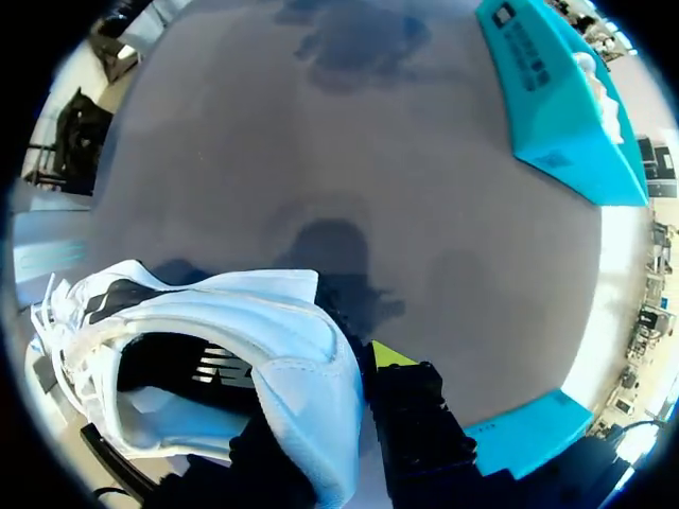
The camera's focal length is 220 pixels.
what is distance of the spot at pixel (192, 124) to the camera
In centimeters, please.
17.0 centimeters
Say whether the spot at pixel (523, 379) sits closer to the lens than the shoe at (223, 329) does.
no
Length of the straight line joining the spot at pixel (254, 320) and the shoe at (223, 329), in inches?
0.5 inches
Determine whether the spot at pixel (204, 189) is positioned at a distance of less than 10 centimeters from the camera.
no
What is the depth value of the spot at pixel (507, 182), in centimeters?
20.8 centimeters
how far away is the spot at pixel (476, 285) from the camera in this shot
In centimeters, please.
22.0 centimeters
